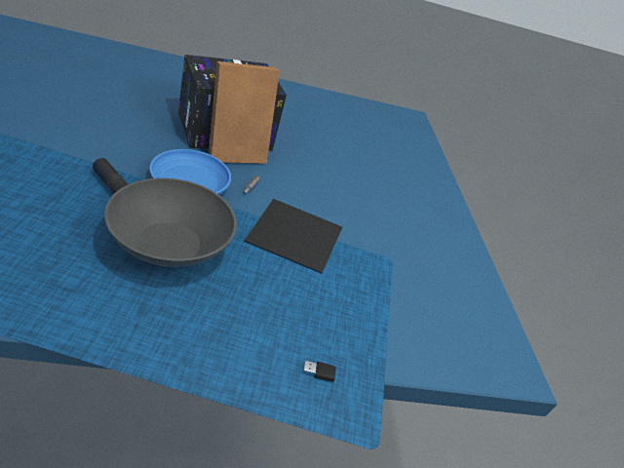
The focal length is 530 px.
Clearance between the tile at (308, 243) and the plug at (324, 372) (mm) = 137
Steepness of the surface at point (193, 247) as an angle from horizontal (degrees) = 1
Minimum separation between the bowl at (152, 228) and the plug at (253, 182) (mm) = 83
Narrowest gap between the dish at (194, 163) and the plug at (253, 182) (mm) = 22
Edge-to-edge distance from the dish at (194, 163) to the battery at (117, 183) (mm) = 32
